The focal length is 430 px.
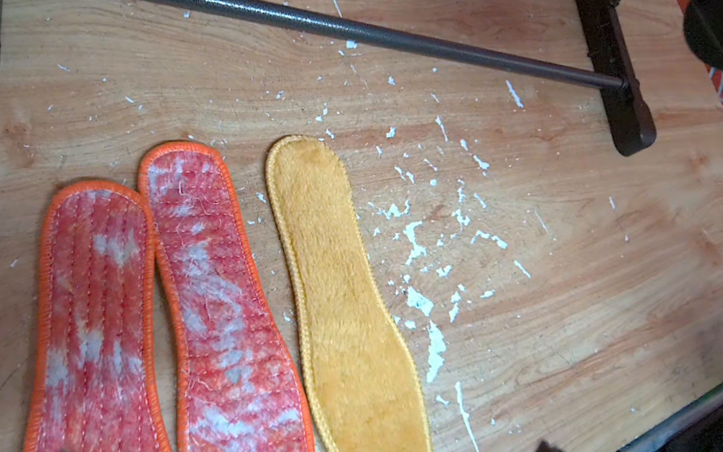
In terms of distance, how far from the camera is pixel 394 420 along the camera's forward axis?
0.921ft

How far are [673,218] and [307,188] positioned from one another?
0.416m

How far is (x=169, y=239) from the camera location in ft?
0.765

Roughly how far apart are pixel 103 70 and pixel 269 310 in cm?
17.0

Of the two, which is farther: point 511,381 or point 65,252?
point 511,381

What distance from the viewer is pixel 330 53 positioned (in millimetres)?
334

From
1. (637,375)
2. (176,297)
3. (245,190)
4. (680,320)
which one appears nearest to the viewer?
(176,297)

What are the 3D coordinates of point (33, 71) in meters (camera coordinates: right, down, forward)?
(-0.188, -0.083, 0.220)

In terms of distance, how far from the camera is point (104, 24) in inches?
9.75

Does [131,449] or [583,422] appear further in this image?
[583,422]

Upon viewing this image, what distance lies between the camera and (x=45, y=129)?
8.51 inches

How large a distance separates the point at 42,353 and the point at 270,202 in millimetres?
151

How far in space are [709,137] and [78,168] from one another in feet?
2.237

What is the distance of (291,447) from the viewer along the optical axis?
242 mm

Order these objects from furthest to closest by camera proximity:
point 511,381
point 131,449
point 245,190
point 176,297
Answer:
point 511,381 → point 245,190 → point 176,297 → point 131,449

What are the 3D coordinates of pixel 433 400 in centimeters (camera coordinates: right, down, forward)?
(4.6, 11.1, 30.6)

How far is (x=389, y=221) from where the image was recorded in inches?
12.73

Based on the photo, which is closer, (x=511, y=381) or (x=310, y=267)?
(x=310, y=267)

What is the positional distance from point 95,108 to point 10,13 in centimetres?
6.9

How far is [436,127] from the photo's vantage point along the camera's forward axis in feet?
1.214

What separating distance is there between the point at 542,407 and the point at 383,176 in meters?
0.202

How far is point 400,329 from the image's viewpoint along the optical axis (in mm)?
306

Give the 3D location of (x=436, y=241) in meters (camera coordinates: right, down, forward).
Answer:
(0.053, 0.011, 0.340)
